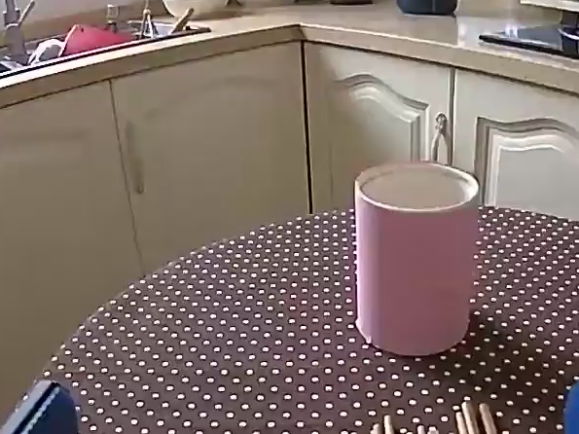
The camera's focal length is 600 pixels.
Hit the sink tap from its right side, as seen in the image: would it move toward the picture's middle?
=> no
Using a camera frame where z increases straight out from the lens, is the z value of the pink cup smaller than that of the sink tap?
=> yes
In the camera image, the pink cup is absent from which side of the sink tap: right or left?
=> left
If this photo were turned upside down, which would then appear lower in it: the sink tap or the pink cup?
=> the sink tap
